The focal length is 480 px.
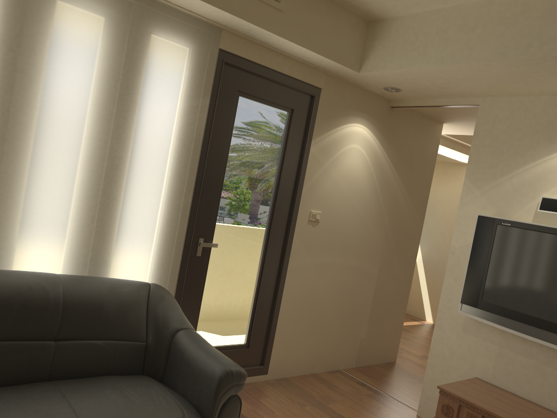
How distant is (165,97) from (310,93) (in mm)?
1275

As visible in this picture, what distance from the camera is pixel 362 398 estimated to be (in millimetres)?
4044

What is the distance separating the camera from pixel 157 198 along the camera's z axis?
10.4ft

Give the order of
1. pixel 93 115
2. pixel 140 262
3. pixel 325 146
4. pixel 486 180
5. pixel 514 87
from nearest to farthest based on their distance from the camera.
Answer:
pixel 93 115 < pixel 140 262 < pixel 514 87 < pixel 486 180 < pixel 325 146

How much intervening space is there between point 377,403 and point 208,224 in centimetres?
206

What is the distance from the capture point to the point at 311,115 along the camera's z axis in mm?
3922

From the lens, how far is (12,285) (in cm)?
239

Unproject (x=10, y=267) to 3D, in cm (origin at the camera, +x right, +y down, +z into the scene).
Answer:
(-149, 32, 267)

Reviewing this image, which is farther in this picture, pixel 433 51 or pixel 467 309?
pixel 467 309

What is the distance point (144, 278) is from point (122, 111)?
1081 millimetres

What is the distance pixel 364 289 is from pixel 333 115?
1.73 meters

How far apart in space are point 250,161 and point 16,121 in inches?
63.8

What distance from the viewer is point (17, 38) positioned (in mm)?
2531

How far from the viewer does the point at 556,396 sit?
317 cm

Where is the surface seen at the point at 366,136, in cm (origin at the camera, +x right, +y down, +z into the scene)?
(80, -66, 439)

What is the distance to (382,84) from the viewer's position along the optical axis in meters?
3.98

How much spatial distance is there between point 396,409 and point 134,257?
8.09ft

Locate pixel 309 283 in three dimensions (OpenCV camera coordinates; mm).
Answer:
(267, 646, 4196)

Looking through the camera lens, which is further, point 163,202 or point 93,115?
point 163,202

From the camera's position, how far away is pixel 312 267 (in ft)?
13.8

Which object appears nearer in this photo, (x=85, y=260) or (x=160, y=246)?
(x=85, y=260)

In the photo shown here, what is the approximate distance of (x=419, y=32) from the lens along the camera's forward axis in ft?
11.1

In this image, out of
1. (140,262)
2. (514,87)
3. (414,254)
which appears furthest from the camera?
(414,254)
